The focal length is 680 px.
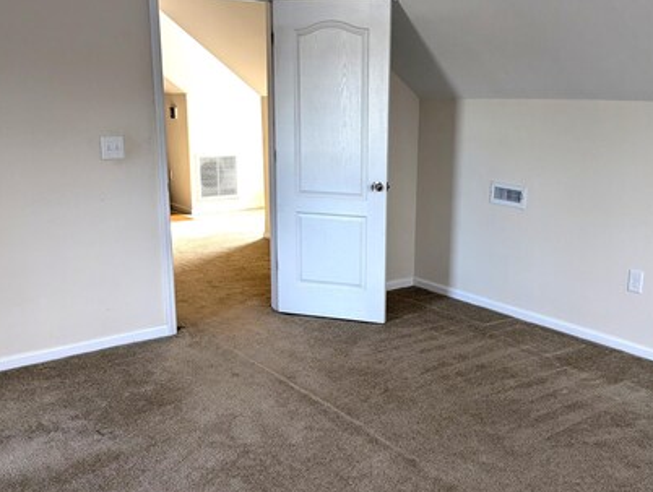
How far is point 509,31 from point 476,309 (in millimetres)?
1841

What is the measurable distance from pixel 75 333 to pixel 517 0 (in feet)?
9.76

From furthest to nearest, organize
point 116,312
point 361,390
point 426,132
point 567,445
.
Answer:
point 426,132 → point 116,312 → point 361,390 → point 567,445

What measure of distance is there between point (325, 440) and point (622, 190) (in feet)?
7.17

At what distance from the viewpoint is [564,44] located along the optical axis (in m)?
3.56

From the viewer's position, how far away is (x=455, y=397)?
324 cm

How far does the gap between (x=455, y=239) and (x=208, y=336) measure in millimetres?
1879

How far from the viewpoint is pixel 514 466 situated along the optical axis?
261 cm

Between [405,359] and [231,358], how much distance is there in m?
0.96

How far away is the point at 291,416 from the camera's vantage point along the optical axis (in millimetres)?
3052

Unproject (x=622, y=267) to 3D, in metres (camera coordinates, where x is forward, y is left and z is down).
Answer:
(3.77, -1.67, 0.12)

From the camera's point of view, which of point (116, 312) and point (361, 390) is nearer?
point (361, 390)

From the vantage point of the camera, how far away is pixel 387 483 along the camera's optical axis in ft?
8.23

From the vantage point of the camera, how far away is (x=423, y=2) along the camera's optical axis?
3.94 metres

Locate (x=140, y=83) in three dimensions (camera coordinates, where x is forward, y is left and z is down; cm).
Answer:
(384, 102, -90)

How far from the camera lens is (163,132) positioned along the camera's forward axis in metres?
3.94

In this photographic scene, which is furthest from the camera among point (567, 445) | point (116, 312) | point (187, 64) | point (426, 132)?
point (187, 64)

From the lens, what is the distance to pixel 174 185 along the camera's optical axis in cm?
853

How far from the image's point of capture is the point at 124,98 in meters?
3.81

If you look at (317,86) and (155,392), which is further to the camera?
(317,86)

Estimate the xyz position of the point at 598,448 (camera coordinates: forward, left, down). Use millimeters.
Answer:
(2732, -1116, 832)

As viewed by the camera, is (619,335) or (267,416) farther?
(619,335)

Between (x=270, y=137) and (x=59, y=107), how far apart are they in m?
1.28
